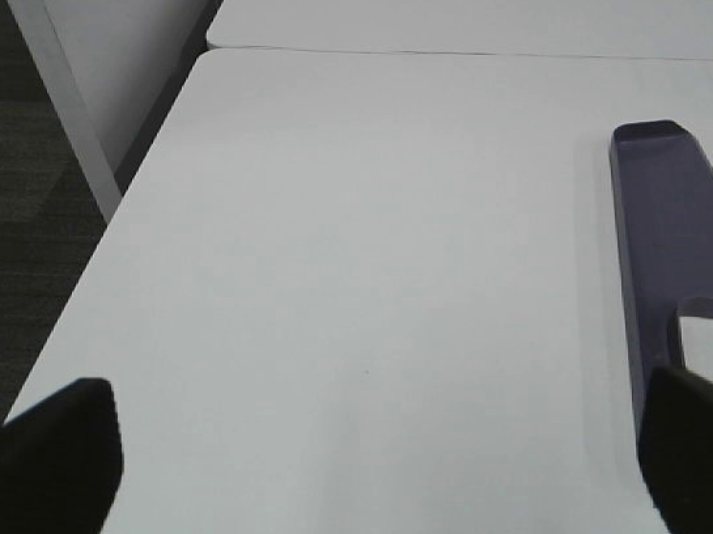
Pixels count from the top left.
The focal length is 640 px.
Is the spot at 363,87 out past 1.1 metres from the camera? no
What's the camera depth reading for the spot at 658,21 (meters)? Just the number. 0.667
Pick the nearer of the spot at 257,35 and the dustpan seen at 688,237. dustpan seen at 688,237
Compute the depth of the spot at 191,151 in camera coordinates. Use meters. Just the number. 0.557
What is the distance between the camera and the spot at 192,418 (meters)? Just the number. 0.395
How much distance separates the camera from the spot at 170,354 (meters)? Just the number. 0.426
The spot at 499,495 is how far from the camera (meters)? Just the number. 0.358
